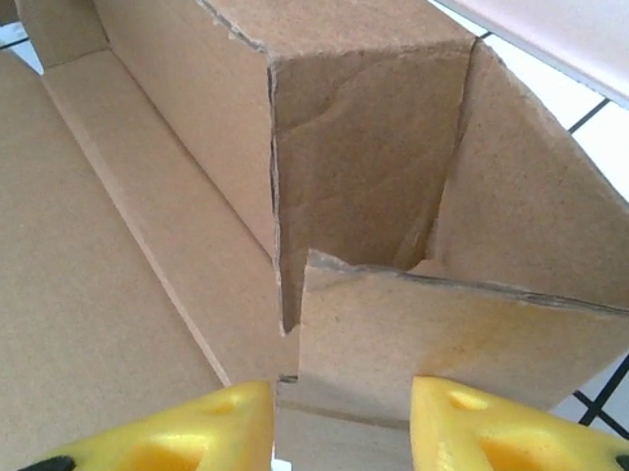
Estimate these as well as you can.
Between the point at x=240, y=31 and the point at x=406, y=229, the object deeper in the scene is the point at x=406, y=229.
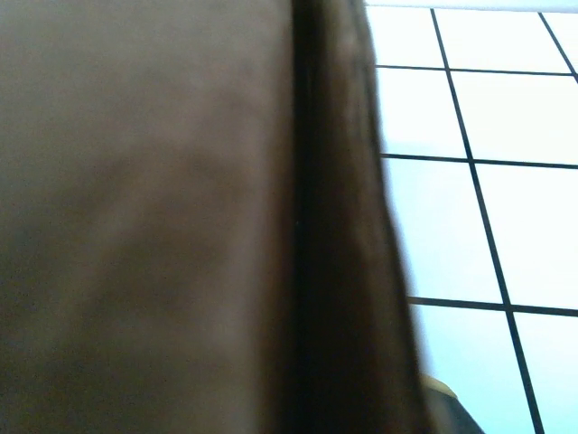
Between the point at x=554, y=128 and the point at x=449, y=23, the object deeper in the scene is the point at x=449, y=23.
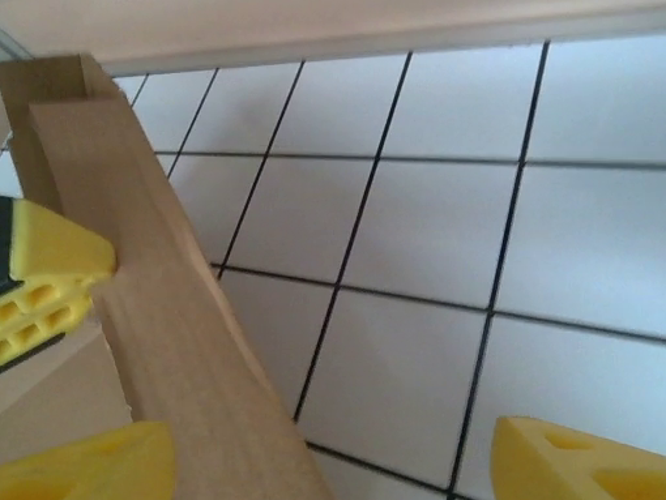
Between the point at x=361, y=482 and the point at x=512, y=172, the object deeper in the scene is the point at x=512, y=172.
